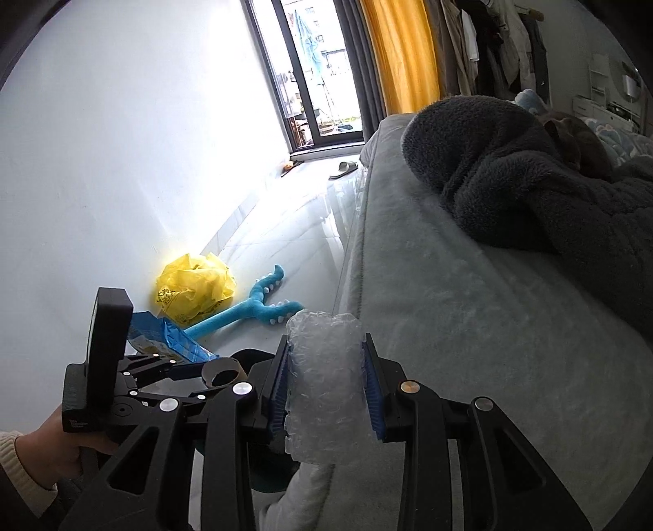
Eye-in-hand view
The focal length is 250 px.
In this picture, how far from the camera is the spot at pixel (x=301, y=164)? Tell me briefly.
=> About 78.9 in.
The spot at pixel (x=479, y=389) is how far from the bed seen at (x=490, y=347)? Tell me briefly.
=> Close to 1.6 in.
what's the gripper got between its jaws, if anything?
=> It's holding a piece of clear bubble wrap.
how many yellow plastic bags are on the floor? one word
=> One
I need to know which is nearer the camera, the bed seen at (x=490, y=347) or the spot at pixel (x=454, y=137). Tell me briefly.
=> The bed seen at (x=490, y=347), it seems.
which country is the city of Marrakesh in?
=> Marrakesh is in Morocco.
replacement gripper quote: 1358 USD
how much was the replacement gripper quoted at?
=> The replacement gripper was quoted at 1358 USD.
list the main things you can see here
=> bed, dark fluffy blanket, yellow plastic bag, blue tentacle-like toy, curtains, hanging clothes, gripper
